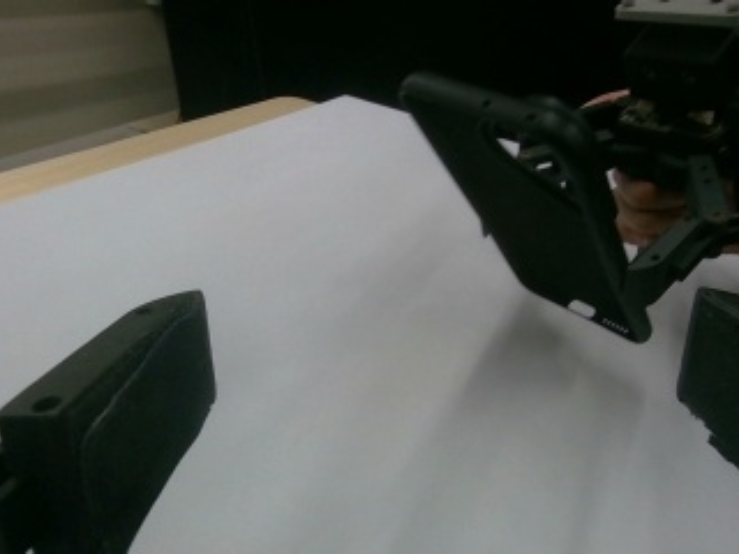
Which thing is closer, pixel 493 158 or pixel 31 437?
pixel 31 437

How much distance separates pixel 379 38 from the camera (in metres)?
1.17

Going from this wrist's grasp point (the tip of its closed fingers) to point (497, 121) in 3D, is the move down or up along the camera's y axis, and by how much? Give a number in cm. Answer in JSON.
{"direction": "up", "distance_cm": 5.6}

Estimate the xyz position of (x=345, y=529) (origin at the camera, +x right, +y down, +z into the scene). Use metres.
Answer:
(-0.009, 0.098, 0.194)

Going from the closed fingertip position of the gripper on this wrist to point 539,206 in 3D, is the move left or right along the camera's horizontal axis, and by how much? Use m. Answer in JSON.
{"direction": "right", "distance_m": 0.048}

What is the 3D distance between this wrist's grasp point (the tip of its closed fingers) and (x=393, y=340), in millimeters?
176

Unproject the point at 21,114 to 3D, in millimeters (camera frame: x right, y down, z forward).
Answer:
(-944, -444, 1403)

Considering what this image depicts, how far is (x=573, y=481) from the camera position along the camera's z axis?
8.54 inches

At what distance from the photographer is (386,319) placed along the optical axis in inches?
11.85

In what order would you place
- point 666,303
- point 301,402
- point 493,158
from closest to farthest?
point 493,158
point 301,402
point 666,303

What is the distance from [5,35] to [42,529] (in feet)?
5.43

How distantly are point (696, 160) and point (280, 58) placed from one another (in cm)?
136.2

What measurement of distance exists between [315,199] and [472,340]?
19.6cm

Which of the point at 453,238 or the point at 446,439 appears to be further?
the point at 453,238

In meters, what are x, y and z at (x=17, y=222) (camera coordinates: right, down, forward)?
(-0.243, -0.037, 0.356)

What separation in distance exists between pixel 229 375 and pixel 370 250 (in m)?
0.14

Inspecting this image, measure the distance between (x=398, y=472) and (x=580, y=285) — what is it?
121mm

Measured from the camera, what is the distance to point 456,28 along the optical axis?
104.3 cm

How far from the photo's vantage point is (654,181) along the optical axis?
24.7cm

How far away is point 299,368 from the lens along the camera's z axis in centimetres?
26.4

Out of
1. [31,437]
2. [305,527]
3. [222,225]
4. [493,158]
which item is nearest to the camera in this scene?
[31,437]

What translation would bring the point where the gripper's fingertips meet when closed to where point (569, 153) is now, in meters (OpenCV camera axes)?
(0.041, -0.042, 0.026)

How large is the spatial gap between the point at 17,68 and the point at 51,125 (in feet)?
0.55

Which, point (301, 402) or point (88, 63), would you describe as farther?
point (88, 63)

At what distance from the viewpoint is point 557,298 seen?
27.0 centimetres

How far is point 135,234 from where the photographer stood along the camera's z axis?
35.8 centimetres

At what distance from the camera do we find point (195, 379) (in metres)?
0.09
